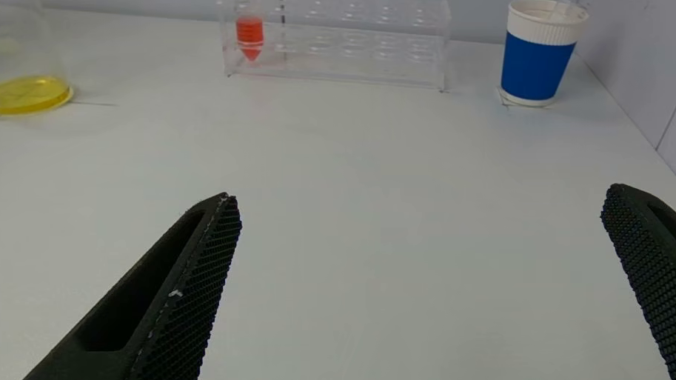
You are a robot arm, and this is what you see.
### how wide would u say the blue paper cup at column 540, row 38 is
~0.063 m.

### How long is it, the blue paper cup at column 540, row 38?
~0.110 m.

